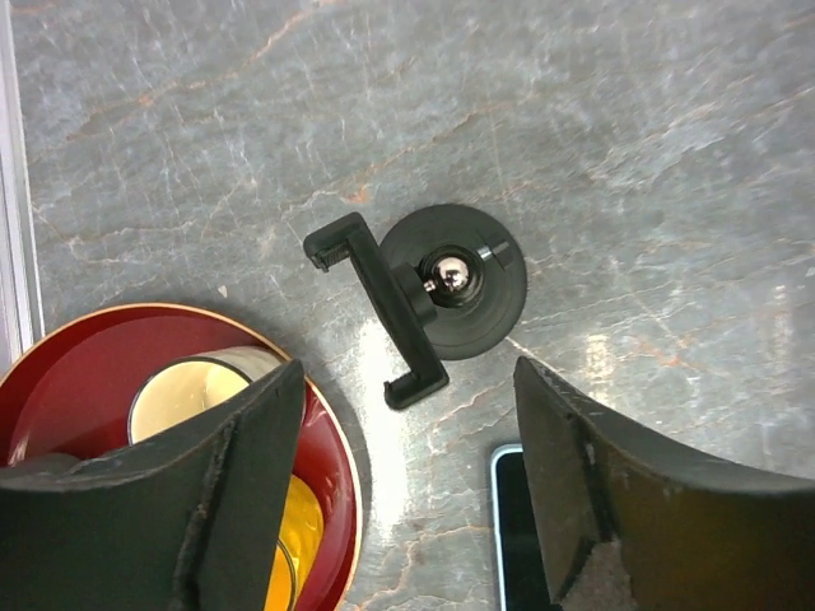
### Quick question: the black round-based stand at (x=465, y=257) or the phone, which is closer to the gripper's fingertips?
black round-based stand

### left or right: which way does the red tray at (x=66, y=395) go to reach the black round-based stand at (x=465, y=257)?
right

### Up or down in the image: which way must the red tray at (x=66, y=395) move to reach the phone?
down

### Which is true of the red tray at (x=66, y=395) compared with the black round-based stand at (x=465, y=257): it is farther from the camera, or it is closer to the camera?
farther

